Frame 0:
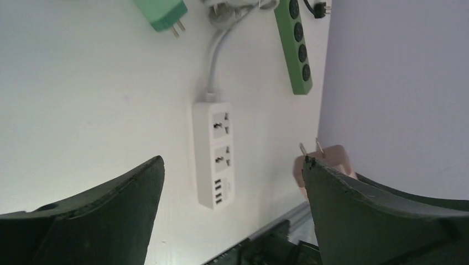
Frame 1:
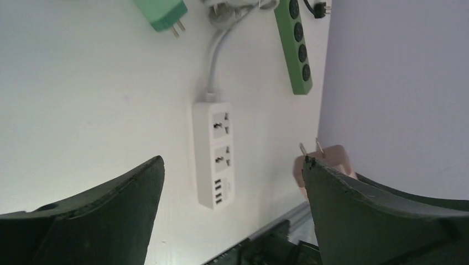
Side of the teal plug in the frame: left.
